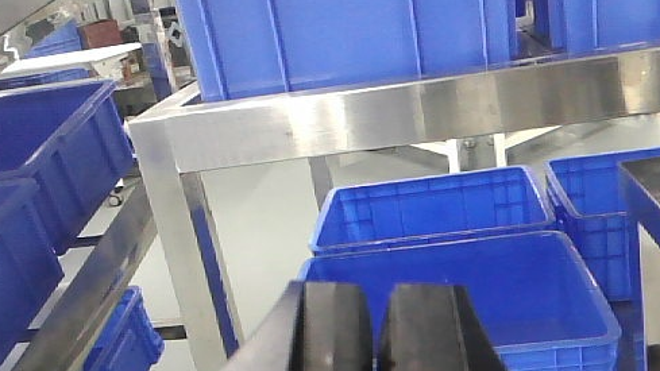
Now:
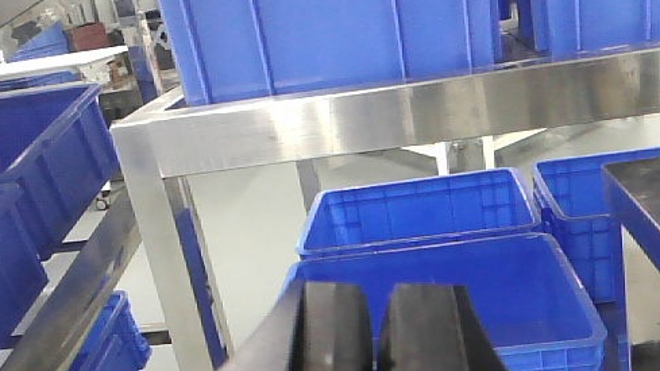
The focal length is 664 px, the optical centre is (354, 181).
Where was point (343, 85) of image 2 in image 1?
[358, 82]
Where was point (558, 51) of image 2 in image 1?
[574, 48]
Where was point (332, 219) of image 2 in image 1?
[344, 216]
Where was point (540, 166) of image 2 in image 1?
[553, 164]
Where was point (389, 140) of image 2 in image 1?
[401, 137]
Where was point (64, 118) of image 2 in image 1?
[79, 114]
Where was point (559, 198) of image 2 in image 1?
[572, 196]
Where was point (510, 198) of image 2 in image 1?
[523, 196]
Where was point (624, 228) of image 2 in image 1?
[641, 226]
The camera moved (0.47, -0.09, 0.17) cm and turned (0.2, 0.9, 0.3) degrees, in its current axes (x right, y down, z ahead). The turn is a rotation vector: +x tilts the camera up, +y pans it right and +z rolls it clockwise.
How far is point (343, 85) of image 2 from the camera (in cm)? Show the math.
Match in image 1: (358, 82)
Lens distortion: small
Without the rotation = (358, 82) rotated by (-0.2, -0.9, -0.3) degrees = (347, 84)
Disparity in x = 347 - 343 = 4 px, too small to triangulate
Depth by eye ≈ 66.0 cm
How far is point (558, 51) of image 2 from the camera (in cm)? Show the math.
Match in image 1: (574, 48)
Lens distortion: small
Without the rotation = (574, 48) rotated by (-0.2, -0.9, -0.3) degrees = (562, 50)
Disparity in x = 562 - 558 = 4 px, too small to triangulate
Depth by eye ≈ 65.2 cm
